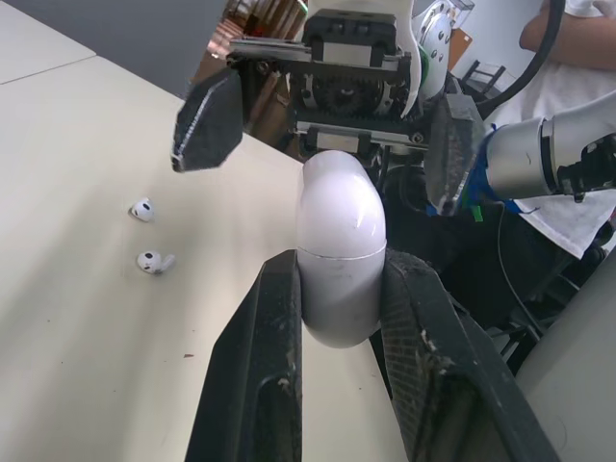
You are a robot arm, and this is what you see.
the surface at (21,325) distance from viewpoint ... 192 mm.
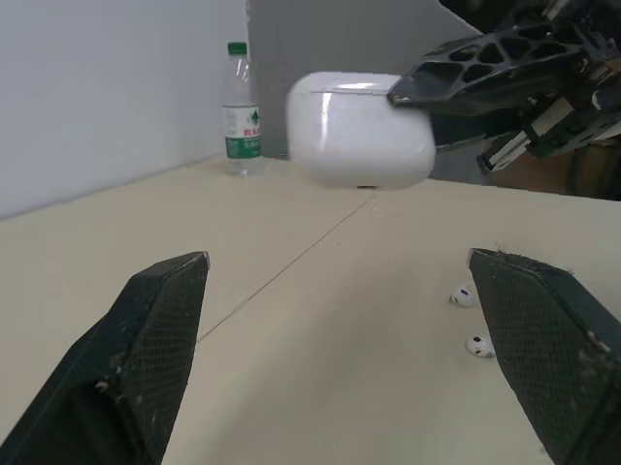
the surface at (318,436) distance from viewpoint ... 210 mm.
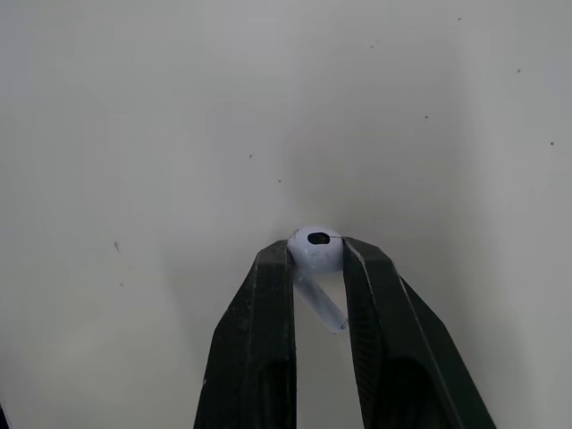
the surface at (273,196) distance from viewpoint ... 110 mm.
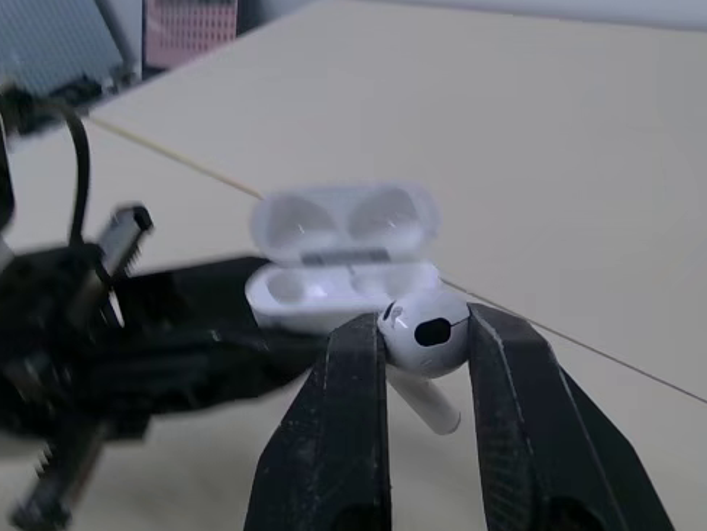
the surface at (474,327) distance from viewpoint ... 93 mm.
